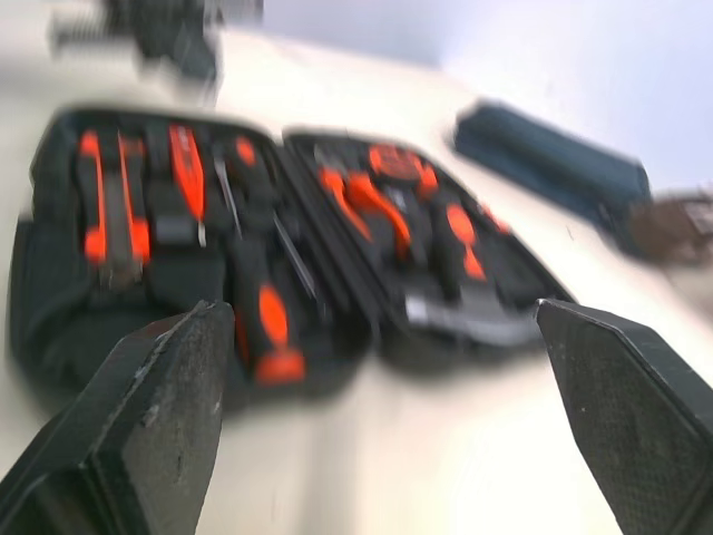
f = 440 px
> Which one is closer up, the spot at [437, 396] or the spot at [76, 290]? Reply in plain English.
The spot at [76, 290] sits closer.
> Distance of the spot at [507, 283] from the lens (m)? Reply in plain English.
The camera is 0.272 meters from the spot at [507, 283].
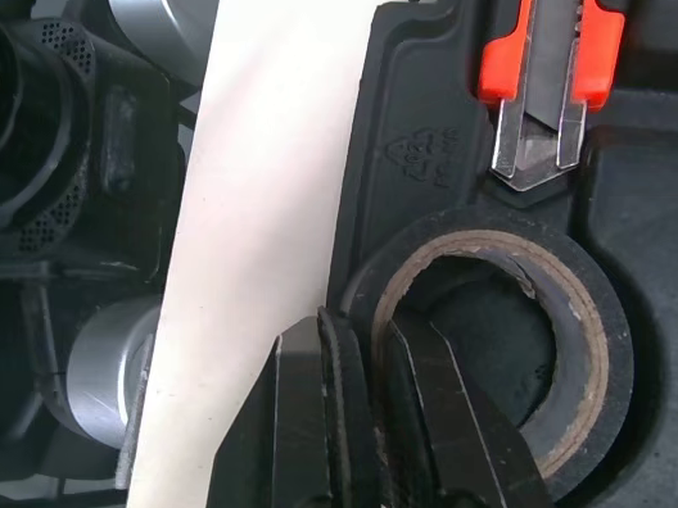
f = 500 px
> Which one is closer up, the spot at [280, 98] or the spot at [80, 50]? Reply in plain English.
The spot at [280, 98] sits closer.
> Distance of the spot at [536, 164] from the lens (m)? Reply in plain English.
The camera is 0.107 meters from the spot at [536, 164].
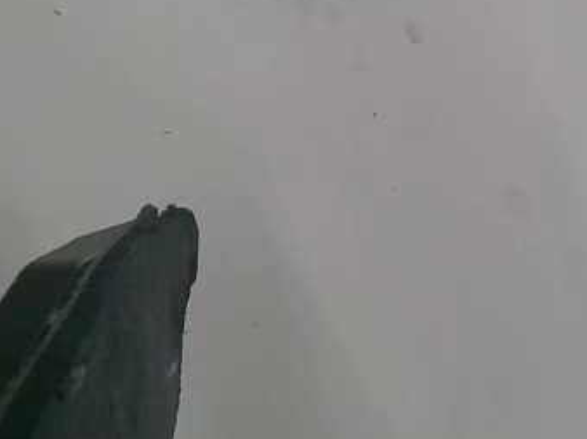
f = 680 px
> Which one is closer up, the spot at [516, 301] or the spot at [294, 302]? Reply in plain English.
The spot at [294, 302] sits closer.
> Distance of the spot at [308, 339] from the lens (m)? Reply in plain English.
The camera is 0.147 meters from the spot at [308, 339].
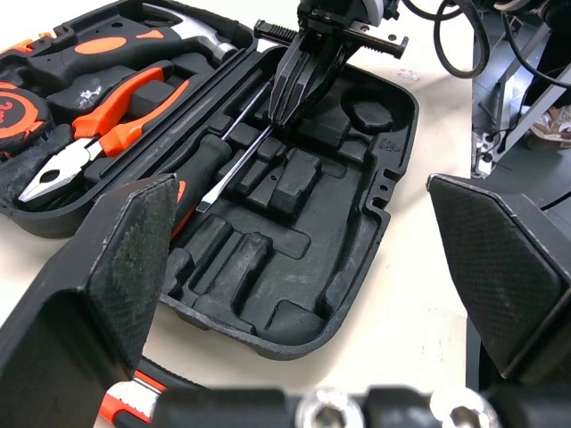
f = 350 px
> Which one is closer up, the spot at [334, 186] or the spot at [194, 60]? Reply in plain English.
The spot at [334, 186] sits closer.
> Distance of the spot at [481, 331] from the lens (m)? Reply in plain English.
The camera is 0.076 meters from the spot at [481, 331].
